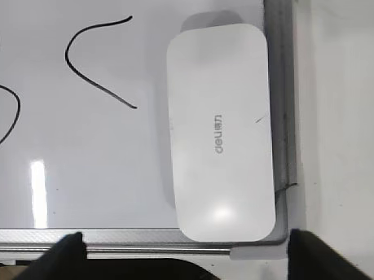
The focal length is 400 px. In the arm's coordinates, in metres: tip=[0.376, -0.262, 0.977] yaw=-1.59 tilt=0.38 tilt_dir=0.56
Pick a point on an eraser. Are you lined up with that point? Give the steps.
Eraser: at (222, 132)
Going straight down, the gripper lands at: (224, 193)
Offset right in the picture ~ -0.002 m
Offset up in the picture ~ 0.036 m
Picture right, in the arm's axes = (cos(yaw), sin(yaw)) = (cos(-1.59), sin(-1.59)) = (-0.019, -1.000)
Picture up, in the arm's axes = (-sin(yaw), cos(yaw)) = (1.000, -0.019)
Move = offset right * picture right + offset up * picture up = -0.002 * (-0.019, -1.000) + 0.036 * (1.000, -0.019) = (0.036, 0.001) m
New position = tip + move = (0.376, -0.262) + (0.036, 0.001) = (0.412, -0.261) m
Distance to move = sqrt(0.036**2 + 0.001**2) = 0.036 m
Lined up (within 0.02 m)? 0.036 >= 0.02, so no
